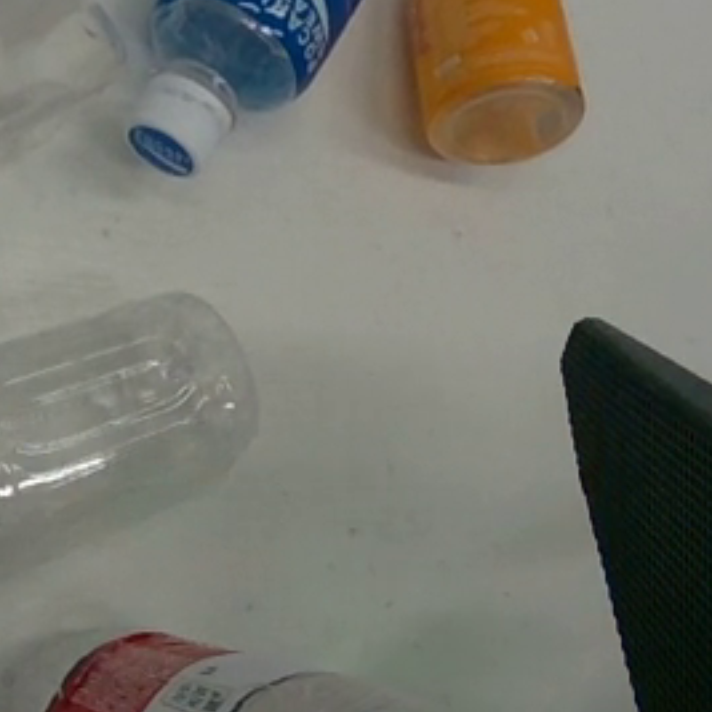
Q: If the picture stays fixed, which way must the frame move to put the orange bottle near (489, 36) in the centre, right or left?
A: right
Q: Centered and lined up on top of the white cap near (182, 121), would the orange bottle near (489, 36) extend past both ends of it?
A: yes
Q: In the camera's image, would moving the blue-labelled bottle near (260, 1) straight to the right head it toward the orange bottle near (489, 36)?
A: yes
Q: With y growing downward, would a filter keeping objects whose y is greater than the y of the blue-labelled bottle near (260, 1) keep the white cap near (182, 121)?
A: yes
Q: After applying np.flipud to the image, which would appear higher, the blue-labelled bottle near (260, 1) or the white cap near (182, 121)?
A: the white cap
Q: Should a planner that only sees the left half of the picture be able to grasp the white cap near (182, 121)?
A: yes
